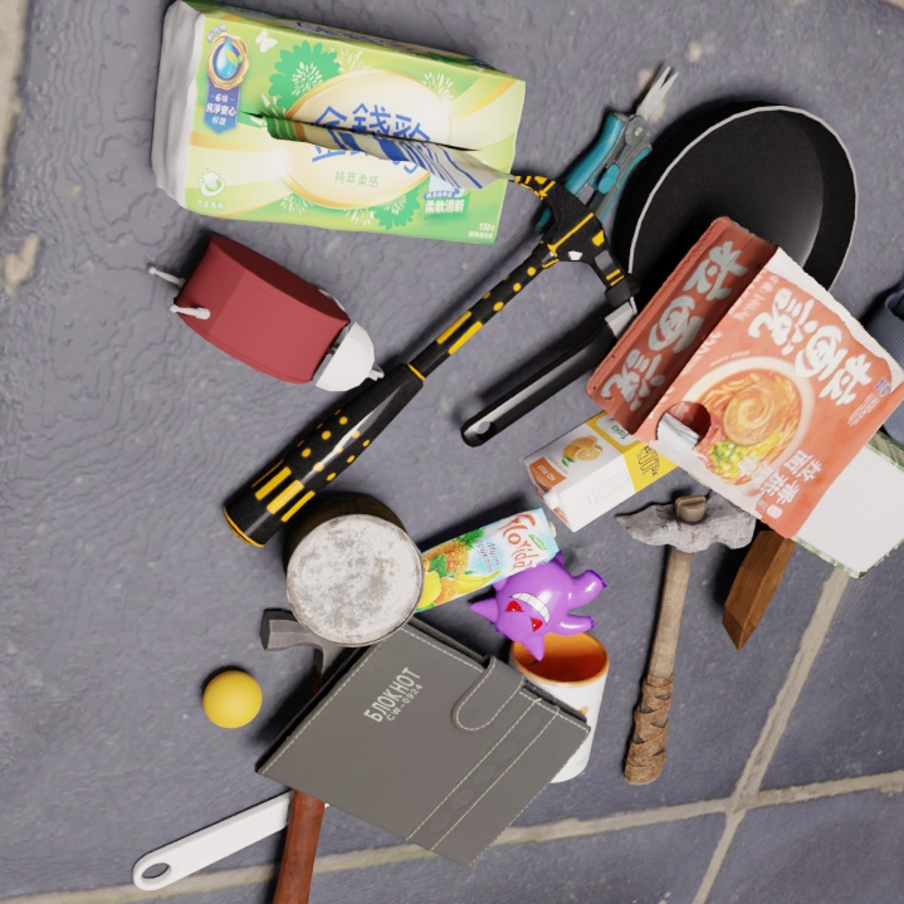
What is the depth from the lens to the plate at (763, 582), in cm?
104.2
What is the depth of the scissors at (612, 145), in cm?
80.3
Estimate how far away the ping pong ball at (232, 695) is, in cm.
82.3
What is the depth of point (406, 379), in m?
0.753
